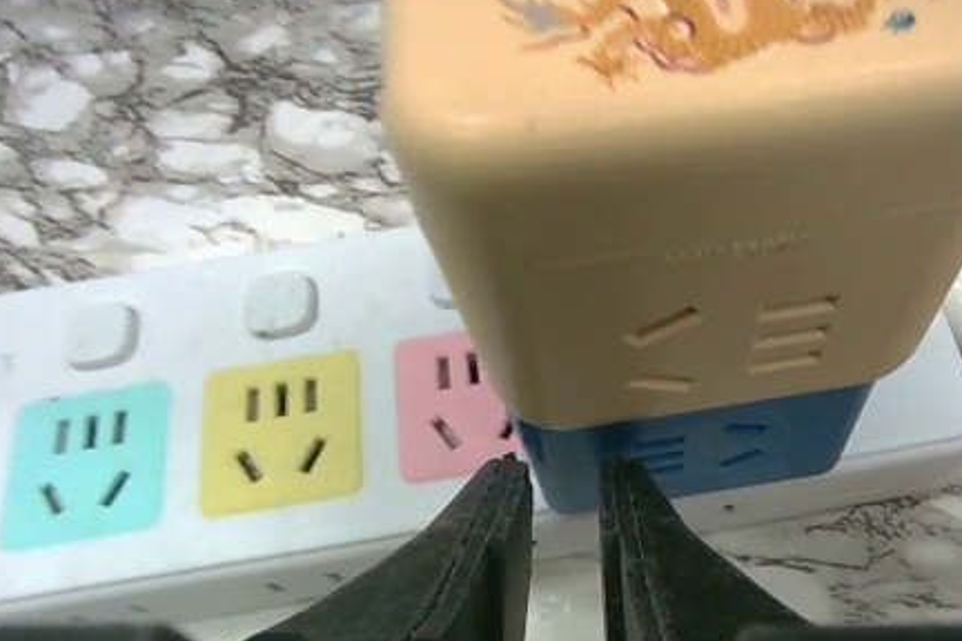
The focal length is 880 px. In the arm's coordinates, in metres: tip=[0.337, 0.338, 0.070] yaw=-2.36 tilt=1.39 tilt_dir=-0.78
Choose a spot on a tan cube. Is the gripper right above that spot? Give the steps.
Tan cube: at (720, 83)
Where the gripper would land: (564, 482)
Gap right in the picture: about 0.022 m
Gap up in the picture: about -0.009 m, ignoring height (the point only appears above the landing spot because of the viewpoint)
Picture right, in the arm's axes = (cos(yaw), sin(yaw)) = (cos(-2.36), sin(-2.36)) = (-0.710, -0.704)
Picture up, in the arm's axes = (-sin(yaw), cos(yaw)) = (0.704, -0.710)
Move = gap right * picture right + gap up * picture up = 0.022 * (-0.710, -0.704) + (-0.009) * (0.704, -0.710) = (-0.022, -0.009) m
Target = tip + move = (0.337, 0.338) + (-0.022, -0.009) = (0.315, 0.329) m
Length of the move = sqrt((-0.022)^2 + (-0.009)^2) = 0.024 m
Lined up (within 0.02 m)? 0.024 >= 0.02, so no
